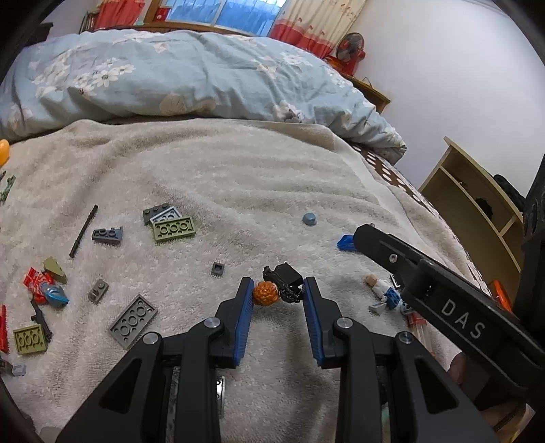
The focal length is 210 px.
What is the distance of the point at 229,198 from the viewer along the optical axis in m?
0.186

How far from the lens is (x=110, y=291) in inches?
3.68

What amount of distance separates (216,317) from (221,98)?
1.085 ft

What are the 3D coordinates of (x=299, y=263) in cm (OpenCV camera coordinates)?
(1.8, 2.8, 16.5)

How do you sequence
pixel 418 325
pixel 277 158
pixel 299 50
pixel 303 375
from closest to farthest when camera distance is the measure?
pixel 303 375
pixel 418 325
pixel 277 158
pixel 299 50

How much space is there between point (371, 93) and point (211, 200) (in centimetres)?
199.2

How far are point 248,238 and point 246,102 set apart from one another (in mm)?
272

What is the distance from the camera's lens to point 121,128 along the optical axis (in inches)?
8.11

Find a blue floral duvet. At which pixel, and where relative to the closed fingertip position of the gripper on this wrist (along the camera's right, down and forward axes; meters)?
[191, 75], offset (-0.145, -0.294, 0.130)

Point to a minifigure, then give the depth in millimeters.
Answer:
(383, 292), 161 millimeters

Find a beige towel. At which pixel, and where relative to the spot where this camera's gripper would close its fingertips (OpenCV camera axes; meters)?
(221, 177), offset (-0.056, -0.087, 0.075)

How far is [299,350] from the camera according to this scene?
112 mm

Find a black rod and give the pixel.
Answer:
(82, 231)

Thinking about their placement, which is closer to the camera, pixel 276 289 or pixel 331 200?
pixel 276 289

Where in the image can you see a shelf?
(473,201)

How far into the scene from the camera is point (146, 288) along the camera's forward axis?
0.351 feet

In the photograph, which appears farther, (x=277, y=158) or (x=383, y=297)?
(x=277, y=158)

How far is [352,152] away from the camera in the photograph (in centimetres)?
37.5

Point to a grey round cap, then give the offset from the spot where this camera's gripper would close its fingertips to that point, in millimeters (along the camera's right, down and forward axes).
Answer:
(309, 218), offset (32, -45, 71)

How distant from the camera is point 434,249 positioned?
0.269 metres

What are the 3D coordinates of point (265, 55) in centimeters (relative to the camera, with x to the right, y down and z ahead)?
(-2.8, -41.4, 37.2)

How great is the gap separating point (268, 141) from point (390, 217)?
218 millimetres

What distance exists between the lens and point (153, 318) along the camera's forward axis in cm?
9.5
